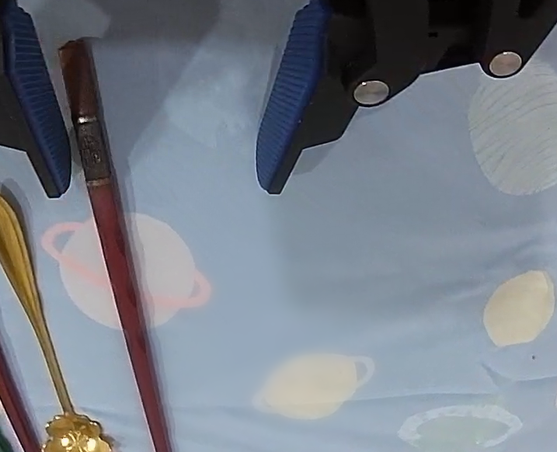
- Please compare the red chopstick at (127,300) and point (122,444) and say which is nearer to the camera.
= red chopstick at (127,300)
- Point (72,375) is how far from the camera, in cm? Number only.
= 15.3
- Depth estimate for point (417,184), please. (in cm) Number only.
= 14.5
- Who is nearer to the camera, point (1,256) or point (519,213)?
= point (1,256)
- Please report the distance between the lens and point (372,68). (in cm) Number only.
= 8.3
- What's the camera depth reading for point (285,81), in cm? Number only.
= 10.2
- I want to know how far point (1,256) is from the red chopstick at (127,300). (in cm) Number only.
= 4.3
